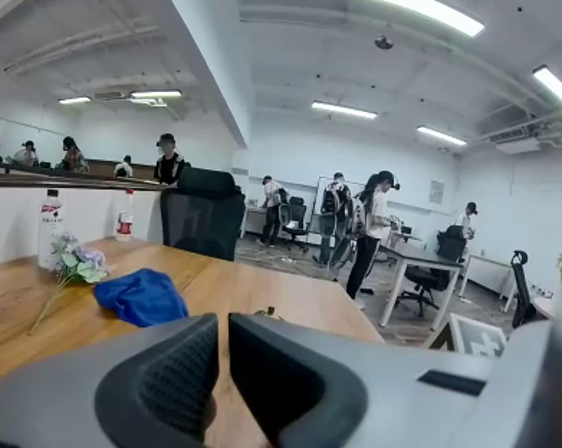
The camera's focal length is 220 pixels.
Can you estimate how far point (148, 155) is from point (305, 180)?
a: 3.67 m b: 1.73 m c: 0.38 m d: 0.81 m
a: 3.67 m
What is the distance between the camera and point (98, 76)?
a: 2.85 m b: 1.95 m c: 4.16 m d: 1.33 m
a: 2.85 m
From the camera, how far is point (312, 63)?
a: 3.11 m b: 5.87 m
a: 3.11 m
